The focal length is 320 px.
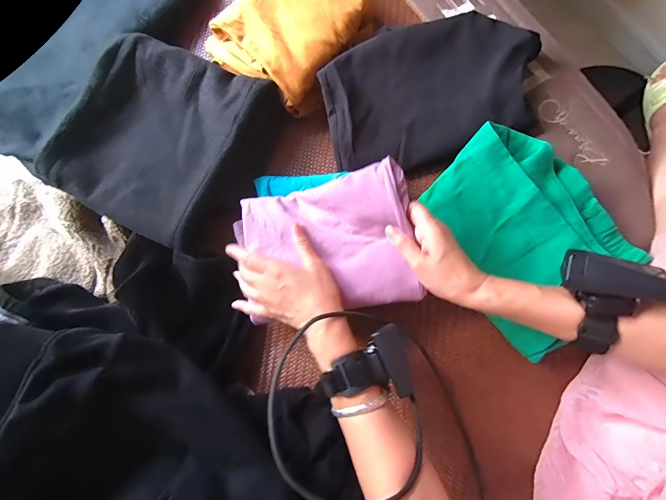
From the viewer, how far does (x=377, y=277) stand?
36.2 cm

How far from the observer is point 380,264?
0.363 m

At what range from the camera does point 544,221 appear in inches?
15.27

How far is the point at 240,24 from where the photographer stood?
17.00 inches

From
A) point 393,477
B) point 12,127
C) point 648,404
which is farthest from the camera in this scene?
point 12,127

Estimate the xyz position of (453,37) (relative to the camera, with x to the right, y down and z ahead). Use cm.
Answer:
(16.2, -28.4, 43.2)

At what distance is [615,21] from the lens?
930mm

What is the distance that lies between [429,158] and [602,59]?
1020 millimetres

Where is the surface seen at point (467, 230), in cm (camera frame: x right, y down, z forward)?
(17.1, -2.5, 41.1)

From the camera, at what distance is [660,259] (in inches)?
14.24

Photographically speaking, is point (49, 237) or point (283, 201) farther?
point (49, 237)

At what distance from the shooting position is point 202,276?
1.415 ft

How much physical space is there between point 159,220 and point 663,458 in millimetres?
606

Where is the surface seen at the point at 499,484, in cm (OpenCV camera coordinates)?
(20.2, 28.4, 39.0)

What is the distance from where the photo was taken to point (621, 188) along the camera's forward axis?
415 millimetres

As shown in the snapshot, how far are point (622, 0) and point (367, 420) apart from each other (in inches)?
50.01

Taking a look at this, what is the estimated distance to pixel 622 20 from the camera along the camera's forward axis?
0.916m

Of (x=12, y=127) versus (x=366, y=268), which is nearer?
(x=366, y=268)

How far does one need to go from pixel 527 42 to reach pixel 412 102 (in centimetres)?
17.3

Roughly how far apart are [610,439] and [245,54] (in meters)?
0.629

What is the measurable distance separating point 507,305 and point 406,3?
459 millimetres

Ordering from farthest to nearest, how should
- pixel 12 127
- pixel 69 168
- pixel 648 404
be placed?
1. pixel 12 127
2. pixel 69 168
3. pixel 648 404

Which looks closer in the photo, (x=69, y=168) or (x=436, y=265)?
(x=436, y=265)
